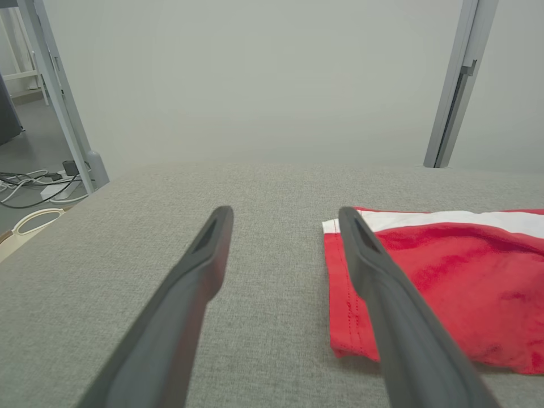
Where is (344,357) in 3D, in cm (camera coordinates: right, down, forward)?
(4.8, 10.2, 18.2)

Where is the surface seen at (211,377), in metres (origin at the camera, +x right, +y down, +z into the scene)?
(-0.038, 0.109, 0.179)

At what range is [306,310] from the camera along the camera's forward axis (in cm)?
21.3

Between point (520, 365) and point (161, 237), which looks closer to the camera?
point (520, 365)

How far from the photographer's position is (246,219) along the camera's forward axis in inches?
12.51

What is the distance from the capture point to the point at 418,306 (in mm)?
63

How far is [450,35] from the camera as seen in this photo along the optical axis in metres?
0.551

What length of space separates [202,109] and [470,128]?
689 mm

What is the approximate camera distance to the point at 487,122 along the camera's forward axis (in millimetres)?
628

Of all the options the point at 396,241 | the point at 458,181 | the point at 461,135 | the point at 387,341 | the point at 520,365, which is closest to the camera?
the point at 387,341

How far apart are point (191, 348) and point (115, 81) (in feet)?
2.865

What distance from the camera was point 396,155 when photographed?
71.6 cm

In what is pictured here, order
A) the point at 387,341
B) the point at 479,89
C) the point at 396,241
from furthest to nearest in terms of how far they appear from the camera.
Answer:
the point at 479,89
the point at 396,241
the point at 387,341

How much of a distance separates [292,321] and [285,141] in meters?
0.607

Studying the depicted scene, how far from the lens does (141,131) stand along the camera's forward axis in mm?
826

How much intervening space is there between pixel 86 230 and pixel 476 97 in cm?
79.3

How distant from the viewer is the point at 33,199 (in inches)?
46.30

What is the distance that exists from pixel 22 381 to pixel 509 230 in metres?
0.382

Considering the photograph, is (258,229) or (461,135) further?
(461,135)

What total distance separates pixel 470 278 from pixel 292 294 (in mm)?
138

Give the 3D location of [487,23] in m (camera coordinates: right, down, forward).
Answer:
(0.451, -0.380, 0.525)

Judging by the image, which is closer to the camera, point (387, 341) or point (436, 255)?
point (387, 341)

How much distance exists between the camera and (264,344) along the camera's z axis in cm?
19.4
